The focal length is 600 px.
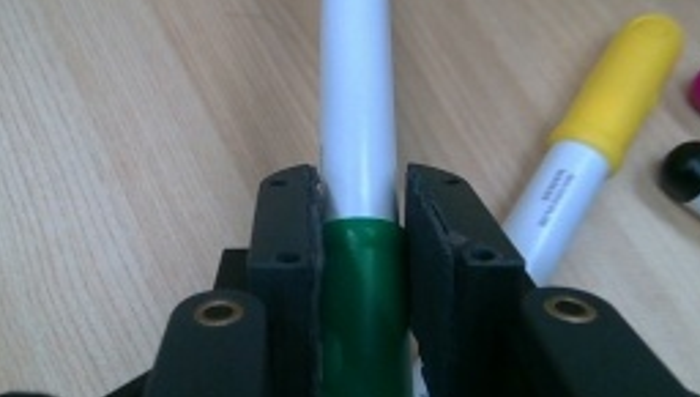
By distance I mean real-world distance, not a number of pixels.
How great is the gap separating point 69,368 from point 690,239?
0.151 meters

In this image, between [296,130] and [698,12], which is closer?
[296,130]

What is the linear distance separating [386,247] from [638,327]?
8.2 centimetres

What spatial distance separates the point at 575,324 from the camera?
0.069 metres

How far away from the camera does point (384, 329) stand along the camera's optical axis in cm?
9.1

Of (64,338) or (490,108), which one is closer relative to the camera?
(64,338)

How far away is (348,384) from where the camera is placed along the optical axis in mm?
88

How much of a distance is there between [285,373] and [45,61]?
0.388ft

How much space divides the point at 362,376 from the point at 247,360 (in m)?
0.030

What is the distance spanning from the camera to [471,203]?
0.296ft

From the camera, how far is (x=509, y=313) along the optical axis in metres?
0.077

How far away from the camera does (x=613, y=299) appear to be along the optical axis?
0.147 metres

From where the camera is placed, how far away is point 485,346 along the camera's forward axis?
0.078 meters

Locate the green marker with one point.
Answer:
(356,91)

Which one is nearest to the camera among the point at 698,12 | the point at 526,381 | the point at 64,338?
the point at 526,381

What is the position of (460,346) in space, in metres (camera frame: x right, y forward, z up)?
(0.014, 0.078, -0.019)

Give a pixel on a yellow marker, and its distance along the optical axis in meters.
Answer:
(597, 149), 0.139 meters

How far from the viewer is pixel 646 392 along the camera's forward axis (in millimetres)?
59

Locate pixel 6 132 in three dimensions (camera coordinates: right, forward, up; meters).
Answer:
(-0.087, 0.144, 0.017)
